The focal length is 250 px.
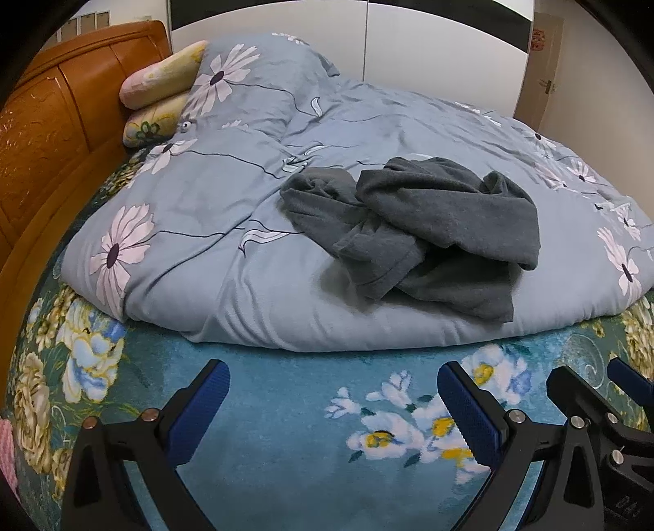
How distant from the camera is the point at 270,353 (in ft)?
0.88

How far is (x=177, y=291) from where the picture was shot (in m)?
0.26

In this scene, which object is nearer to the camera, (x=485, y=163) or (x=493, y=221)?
(x=493, y=221)

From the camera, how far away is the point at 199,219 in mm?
313

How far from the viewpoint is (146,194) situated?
0.33 metres

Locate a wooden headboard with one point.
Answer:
(49, 139)

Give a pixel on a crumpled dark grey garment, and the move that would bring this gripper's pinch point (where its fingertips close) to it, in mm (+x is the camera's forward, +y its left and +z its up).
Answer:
(413,233), offset (77, -72, 81)

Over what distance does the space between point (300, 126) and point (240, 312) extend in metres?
0.54

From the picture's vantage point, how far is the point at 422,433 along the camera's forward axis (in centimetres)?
22.7

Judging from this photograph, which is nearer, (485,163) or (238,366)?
(238,366)

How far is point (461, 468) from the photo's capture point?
0.677 feet

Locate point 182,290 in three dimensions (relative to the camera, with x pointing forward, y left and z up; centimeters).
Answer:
(25.7, 17.4, -0.4)

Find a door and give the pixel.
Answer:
[546,70]

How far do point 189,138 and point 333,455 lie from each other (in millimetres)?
601

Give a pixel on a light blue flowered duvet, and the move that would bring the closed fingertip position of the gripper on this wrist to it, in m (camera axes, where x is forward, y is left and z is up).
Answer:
(229, 229), offset (0.185, 0.137, 0.112)

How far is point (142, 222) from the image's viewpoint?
29.4 centimetres

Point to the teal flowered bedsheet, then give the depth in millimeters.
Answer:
(286, 441), 234 millimeters

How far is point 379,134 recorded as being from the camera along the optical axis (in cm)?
56.3

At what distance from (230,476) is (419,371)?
25.7cm

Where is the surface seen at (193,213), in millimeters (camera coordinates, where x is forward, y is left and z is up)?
(314, 198, 105)

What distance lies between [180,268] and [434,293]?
0.949 feet

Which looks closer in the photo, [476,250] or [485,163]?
[476,250]
